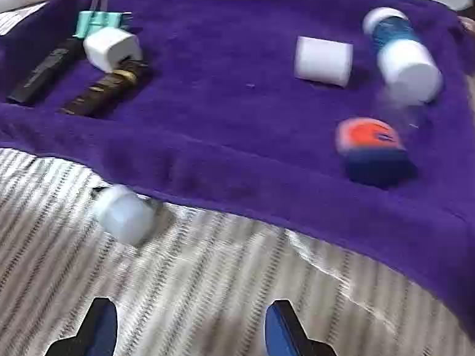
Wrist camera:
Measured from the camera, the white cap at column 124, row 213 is 171 millimeters away.
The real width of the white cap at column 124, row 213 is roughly 33 millimeters.
